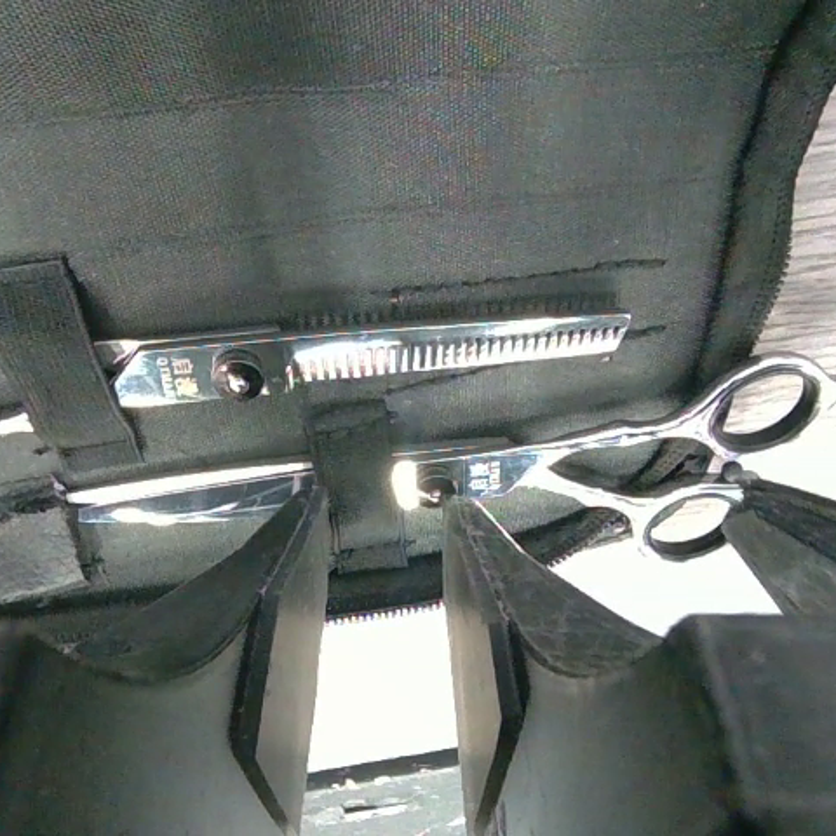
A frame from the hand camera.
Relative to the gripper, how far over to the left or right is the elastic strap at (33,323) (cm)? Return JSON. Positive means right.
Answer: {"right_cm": -5.6}
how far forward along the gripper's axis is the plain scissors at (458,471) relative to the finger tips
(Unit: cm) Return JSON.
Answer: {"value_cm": 0.7}
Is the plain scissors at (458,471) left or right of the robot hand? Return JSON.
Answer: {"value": "right"}
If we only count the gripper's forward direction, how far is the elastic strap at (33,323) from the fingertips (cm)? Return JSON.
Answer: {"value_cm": 0.9}
